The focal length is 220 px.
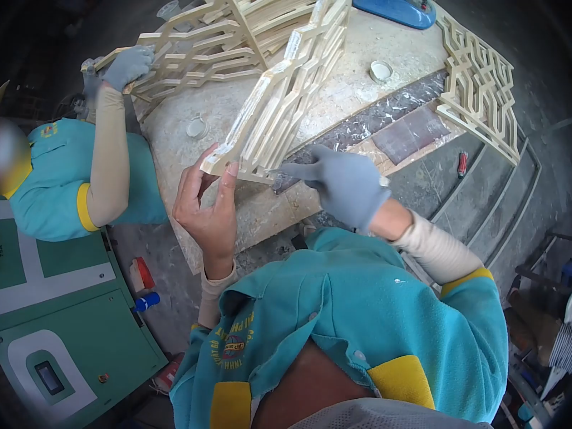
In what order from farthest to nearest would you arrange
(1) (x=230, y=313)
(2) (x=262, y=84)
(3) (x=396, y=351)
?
(1) (x=230, y=313)
(2) (x=262, y=84)
(3) (x=396, y=351)

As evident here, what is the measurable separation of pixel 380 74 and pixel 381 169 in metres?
0.26

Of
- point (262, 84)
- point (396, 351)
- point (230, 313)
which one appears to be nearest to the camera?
point (396, 351)

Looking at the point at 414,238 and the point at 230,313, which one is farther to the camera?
the point at 230,313

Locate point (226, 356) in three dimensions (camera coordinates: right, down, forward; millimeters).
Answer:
(-65, 157, 201)

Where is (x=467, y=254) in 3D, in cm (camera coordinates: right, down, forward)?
(27.2, 5.8, 23.9)

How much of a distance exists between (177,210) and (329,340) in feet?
0.67

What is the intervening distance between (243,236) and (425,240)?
0.43 m

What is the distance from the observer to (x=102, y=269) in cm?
134.0

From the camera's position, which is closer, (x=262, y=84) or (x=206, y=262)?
(x=262, y=84)

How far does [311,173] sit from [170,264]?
1767 millimetres

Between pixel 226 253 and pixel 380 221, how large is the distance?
189mm

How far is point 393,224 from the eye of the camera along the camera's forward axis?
0.24 m

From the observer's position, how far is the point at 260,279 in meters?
0.27

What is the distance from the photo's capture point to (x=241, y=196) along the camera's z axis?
1.906ft

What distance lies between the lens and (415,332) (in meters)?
0.16

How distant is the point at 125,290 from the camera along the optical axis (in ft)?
4.82

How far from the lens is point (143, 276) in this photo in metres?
1.58

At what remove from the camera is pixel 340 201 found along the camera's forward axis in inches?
9.77

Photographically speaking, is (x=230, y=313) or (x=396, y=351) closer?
(x=396, y=351)

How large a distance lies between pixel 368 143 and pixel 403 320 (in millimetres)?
430

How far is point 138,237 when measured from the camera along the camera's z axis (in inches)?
65.93

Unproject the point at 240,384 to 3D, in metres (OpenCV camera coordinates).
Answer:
(-0.036, 0.139, 0.136)
